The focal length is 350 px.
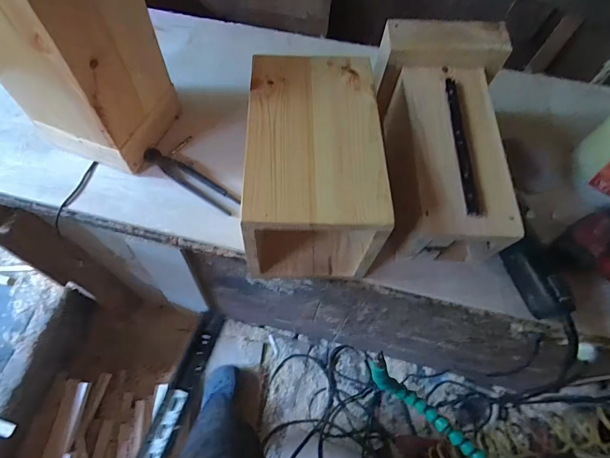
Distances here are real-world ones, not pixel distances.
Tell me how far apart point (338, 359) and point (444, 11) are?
1.182 metres

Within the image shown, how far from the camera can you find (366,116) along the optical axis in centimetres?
51.2

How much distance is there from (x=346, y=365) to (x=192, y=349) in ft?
3.305

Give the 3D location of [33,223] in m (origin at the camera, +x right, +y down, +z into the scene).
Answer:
(-0.603, -0.013, 0.743)

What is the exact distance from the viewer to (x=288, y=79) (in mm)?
542

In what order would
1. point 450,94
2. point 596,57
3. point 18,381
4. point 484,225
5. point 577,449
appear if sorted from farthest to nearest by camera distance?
1. point 577,449
2. point 596,57
3. point 18,381
4. point 450,94
5. point 484,225

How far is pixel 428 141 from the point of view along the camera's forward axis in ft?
1.816

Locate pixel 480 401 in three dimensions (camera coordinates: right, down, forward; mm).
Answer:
(602, 594, 1247)

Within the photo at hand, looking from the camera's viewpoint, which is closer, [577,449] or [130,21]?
[130,21]

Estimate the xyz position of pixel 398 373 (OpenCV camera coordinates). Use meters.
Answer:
(0.341, 0.535, 1.320)

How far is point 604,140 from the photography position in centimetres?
66.9

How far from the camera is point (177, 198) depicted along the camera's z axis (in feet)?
2.204

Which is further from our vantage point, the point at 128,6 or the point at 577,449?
the point at 577,449

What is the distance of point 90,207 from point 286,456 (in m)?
1.010

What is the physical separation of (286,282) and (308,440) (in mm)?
628

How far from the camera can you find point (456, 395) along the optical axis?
127.7 centimetres

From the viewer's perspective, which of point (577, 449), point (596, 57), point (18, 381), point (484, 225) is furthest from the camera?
point (577, 449)

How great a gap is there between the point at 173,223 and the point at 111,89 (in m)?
0.245

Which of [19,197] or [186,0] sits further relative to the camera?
[186,0]

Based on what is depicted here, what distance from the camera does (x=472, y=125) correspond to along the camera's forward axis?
579 millimetres

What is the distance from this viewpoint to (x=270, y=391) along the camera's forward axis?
4.092 feet

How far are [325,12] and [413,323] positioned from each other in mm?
956

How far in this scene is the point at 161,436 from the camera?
0.395 m
